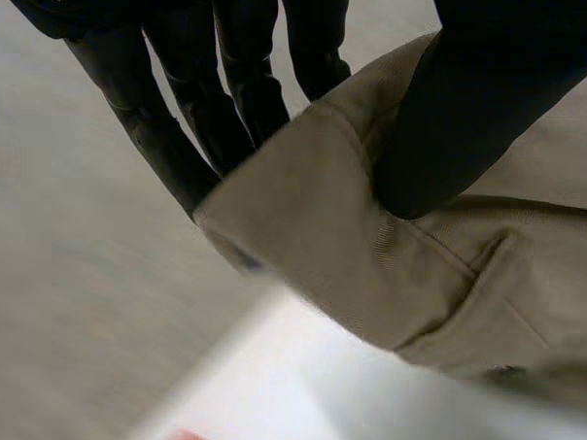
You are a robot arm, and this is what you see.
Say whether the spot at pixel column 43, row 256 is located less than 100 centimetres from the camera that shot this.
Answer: Yes
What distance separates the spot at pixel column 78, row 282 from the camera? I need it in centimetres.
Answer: Depth: 52.6 centimetres.
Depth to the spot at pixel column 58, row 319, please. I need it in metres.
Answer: 0.524 metres or so.
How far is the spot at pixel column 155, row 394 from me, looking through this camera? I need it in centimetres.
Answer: 56.5 centimetres from the camera.
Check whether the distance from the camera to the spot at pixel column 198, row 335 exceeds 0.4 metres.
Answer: Yes
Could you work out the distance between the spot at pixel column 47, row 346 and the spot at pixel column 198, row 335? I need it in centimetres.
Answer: 20.2 centimetres or so.
